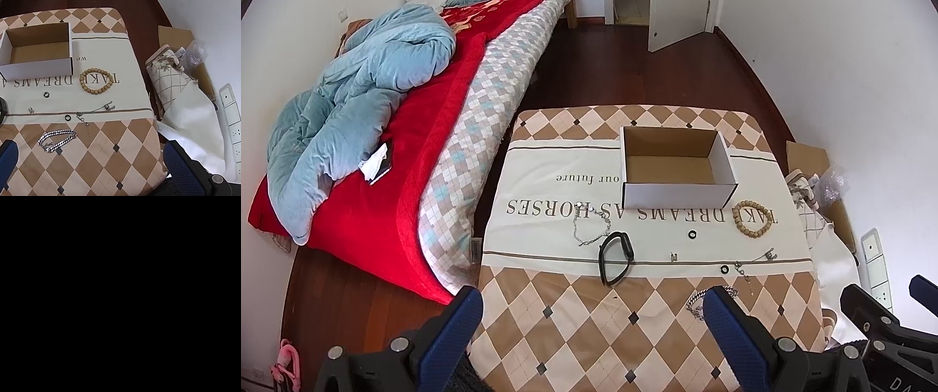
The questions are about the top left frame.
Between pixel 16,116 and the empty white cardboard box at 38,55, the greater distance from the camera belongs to the empty white cardboard box at 38,55.
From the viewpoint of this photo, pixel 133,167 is 360 mm away.
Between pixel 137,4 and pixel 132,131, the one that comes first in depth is pixel 132,131.
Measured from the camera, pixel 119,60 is 472 mm away.
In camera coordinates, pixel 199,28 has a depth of 887 mm.
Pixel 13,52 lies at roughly 411 mm from the camera.
